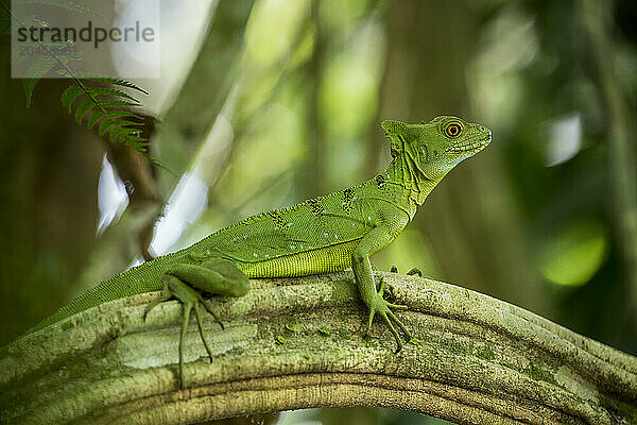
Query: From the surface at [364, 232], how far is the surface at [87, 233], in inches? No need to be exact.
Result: 6 in
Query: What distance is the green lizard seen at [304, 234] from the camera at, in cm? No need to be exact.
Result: 45 cm
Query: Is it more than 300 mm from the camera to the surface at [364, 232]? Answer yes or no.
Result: yes
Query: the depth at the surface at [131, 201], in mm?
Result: 528 mm
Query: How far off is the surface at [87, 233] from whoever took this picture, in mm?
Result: 505 mm
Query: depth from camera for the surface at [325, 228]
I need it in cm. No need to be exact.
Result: 45 cm
